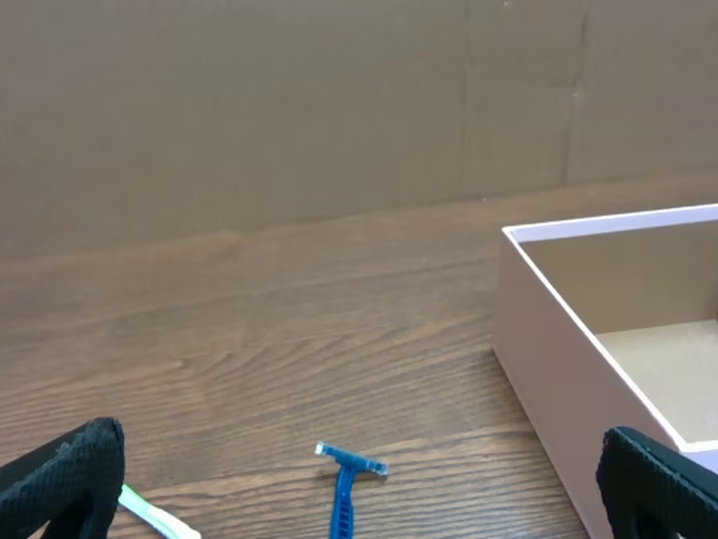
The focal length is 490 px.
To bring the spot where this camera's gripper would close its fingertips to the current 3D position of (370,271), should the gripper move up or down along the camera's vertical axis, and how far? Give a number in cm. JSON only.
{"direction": "up", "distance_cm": 3.2}

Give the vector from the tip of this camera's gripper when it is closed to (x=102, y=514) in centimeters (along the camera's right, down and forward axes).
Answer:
(-4.7, 1.1, -0.6)

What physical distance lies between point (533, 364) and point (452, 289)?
166 millimetres

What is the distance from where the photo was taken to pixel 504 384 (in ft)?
1.112

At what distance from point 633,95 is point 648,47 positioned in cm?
5.5

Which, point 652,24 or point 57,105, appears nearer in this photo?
point 57,105

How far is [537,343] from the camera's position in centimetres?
28.0

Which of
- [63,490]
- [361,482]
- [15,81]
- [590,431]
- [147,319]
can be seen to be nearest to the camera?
[63,490]

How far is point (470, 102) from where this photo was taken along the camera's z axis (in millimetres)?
571

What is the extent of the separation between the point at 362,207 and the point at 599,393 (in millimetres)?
434

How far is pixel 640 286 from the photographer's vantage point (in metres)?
0.353

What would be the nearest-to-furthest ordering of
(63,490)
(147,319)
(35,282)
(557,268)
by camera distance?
(63,490), (557,268), (147,319), (35,282)

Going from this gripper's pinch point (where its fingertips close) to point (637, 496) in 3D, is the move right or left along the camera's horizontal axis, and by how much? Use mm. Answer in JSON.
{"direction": "right", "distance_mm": 48}

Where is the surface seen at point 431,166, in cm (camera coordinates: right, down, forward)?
(9.0, -12.7, 60.4)

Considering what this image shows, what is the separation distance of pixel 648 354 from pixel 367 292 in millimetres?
234

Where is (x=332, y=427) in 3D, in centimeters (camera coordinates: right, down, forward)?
(-1.7, 10.3, 31.7)

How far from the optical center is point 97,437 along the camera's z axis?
0.285ft

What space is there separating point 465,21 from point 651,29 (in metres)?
0.230

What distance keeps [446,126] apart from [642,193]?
26.4 cm

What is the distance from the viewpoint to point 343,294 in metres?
0.458

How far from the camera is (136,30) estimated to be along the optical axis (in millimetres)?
483

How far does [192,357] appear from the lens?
394 mm

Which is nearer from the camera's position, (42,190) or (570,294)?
(570,294)

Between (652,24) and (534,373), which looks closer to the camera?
(534,373)

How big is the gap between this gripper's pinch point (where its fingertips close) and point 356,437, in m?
0.225

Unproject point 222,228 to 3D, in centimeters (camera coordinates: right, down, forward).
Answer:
(-16.8, -5.1, 60.0)

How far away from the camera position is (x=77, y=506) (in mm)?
82
